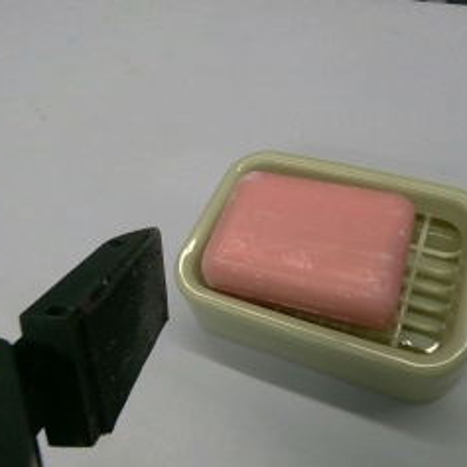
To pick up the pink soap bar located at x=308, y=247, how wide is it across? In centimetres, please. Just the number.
5.3

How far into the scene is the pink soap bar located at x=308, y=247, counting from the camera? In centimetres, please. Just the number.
16.1

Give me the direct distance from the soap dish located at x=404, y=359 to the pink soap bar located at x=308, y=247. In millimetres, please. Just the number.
52

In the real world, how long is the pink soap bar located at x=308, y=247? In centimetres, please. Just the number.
7.5

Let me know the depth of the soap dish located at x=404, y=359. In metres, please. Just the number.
0.147

